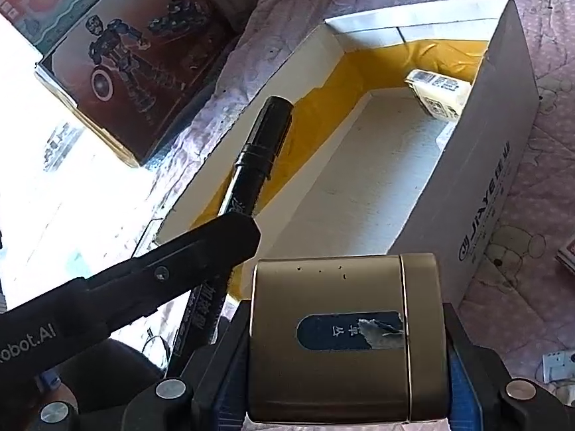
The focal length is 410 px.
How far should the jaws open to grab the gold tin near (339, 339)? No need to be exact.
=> 2 inches
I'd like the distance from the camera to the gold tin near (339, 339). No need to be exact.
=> 4 inches
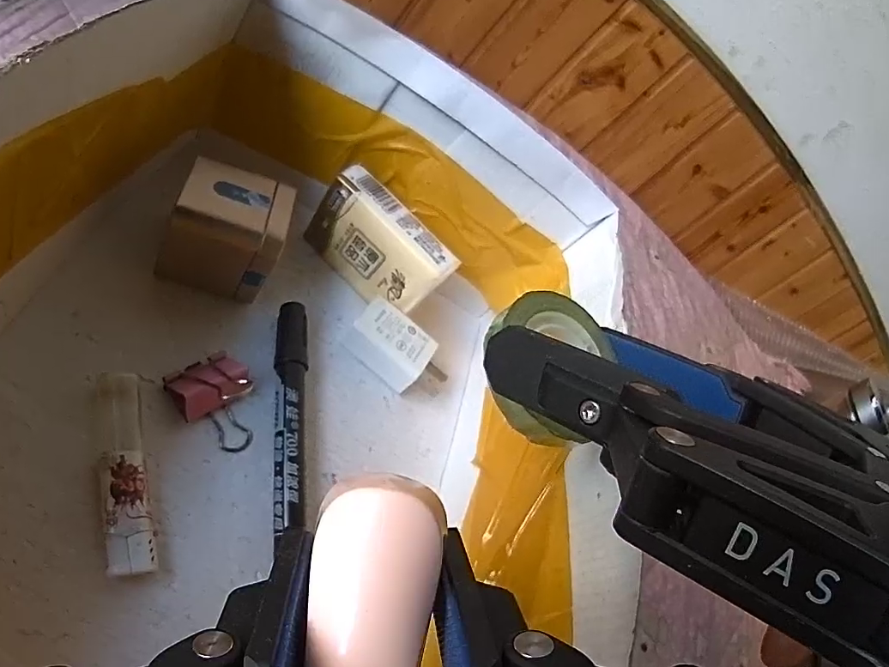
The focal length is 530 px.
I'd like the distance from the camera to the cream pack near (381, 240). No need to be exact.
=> 10 inches
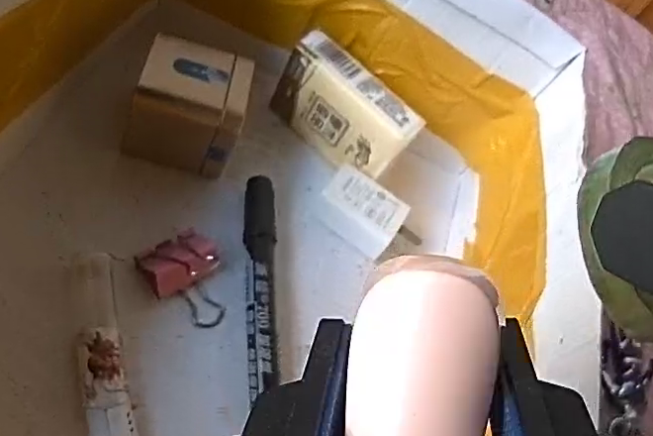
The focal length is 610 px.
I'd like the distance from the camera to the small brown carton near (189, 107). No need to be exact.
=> 10 inches
